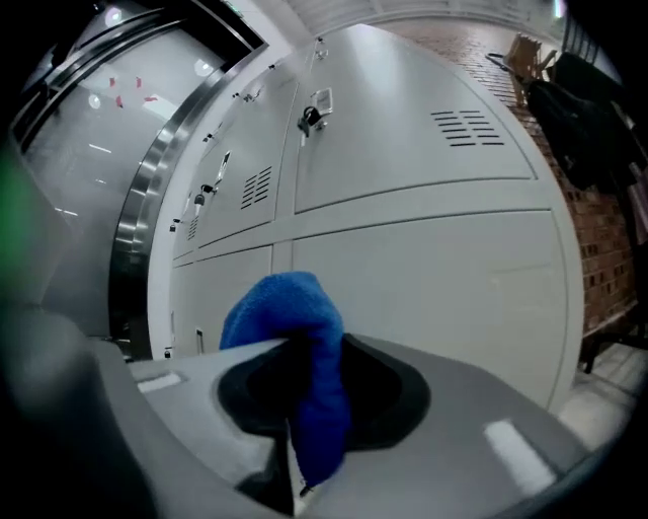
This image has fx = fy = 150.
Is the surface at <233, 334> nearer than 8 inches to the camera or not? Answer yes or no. yes
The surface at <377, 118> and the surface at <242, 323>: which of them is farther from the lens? the surface at <377, 118>
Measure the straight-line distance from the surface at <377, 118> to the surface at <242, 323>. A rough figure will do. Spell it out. ten inches
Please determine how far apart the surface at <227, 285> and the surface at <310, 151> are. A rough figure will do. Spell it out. nine inches
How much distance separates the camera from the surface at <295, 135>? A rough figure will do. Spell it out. eight inches
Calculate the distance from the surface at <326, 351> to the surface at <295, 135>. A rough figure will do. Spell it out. twelve inches
